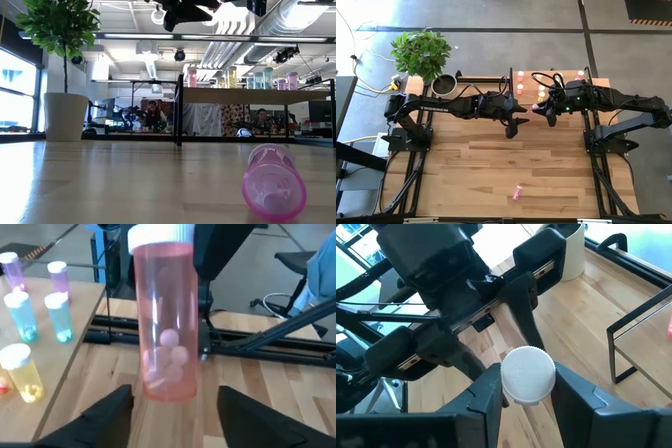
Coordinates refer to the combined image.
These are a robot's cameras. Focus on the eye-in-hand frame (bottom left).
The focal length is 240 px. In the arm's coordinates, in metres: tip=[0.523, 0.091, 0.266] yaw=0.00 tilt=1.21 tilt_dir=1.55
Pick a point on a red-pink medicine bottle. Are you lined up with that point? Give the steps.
Red-pink medicine bottle: at (167, 324)
Going straight down, the gripper lands at: (179, 397)
Error right in the image ≈ -0.008 m
Error up in the image ≈ 0.002 m
Image right, in the arm's axes = (cos(yaw), sin(yaw)) = (cos(0.00), sin(0.00)) = (1.000, 0.000)
Image up, in the arm's axes = (-sin(yaw), cos(yaw)) = (0.000, 1.000)
Move = error right × image right + error up × image up = -0.008 × (1.000, 0.000) + 0.002 × (0.000, 1.000) = (-0.008, 0.002) m
Target = tip + move = (0.523, 0.091) + (-0.008, 0.002) = (0.515, 0.093) m
Distance to move = √((-0.008)² + 0.002²) = 0.008 m
Lined up (within 0.02 m)? 0.008 < 0.02, so yes
